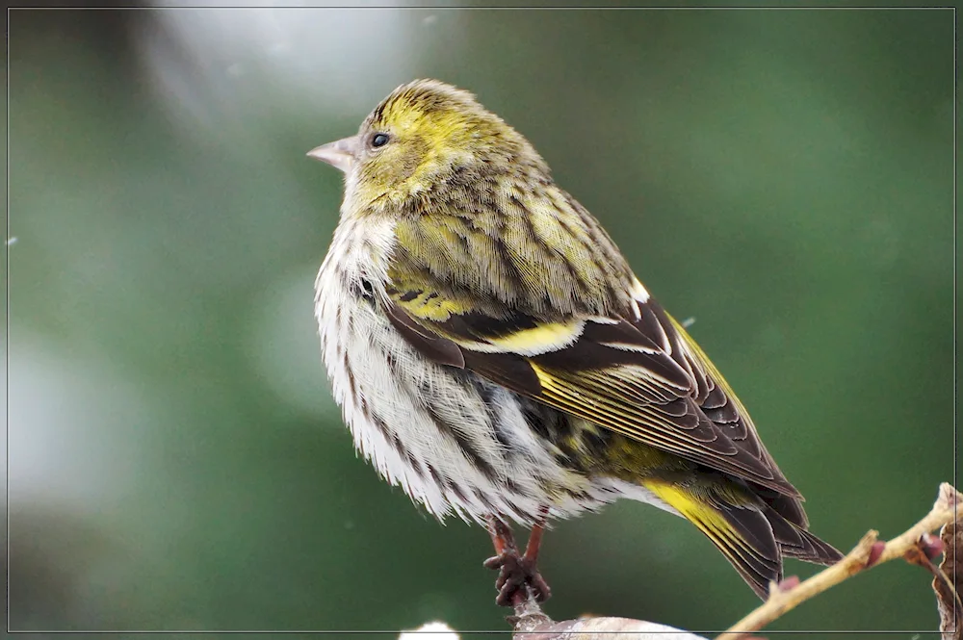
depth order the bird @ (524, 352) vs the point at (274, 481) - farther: point at (274, 481)
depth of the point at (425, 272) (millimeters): 255
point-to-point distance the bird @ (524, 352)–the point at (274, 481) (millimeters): 79
